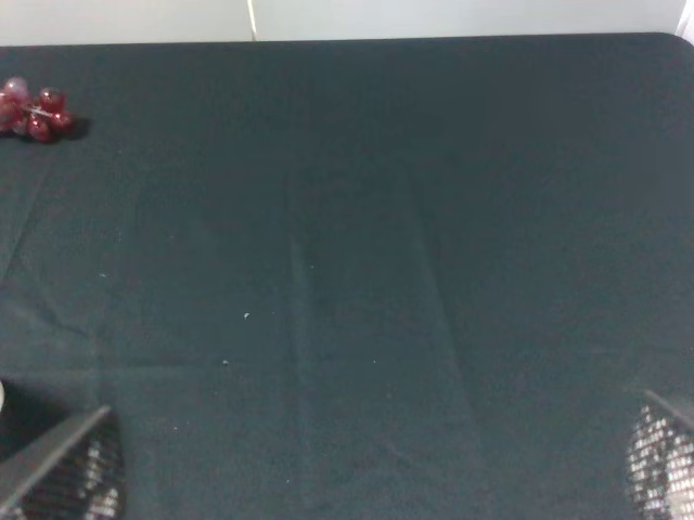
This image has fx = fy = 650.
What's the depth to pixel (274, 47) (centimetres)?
Estimated at 64.1 cm.
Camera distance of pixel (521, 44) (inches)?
Approximately 25.1 in.
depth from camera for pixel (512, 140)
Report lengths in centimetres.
Pixel (512, 140) sits about 55.1 cm away.
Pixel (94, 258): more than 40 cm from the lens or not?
Yes.
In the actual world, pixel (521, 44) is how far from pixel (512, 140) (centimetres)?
Approximately 14.2 cm.
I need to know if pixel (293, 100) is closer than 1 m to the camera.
Yes.
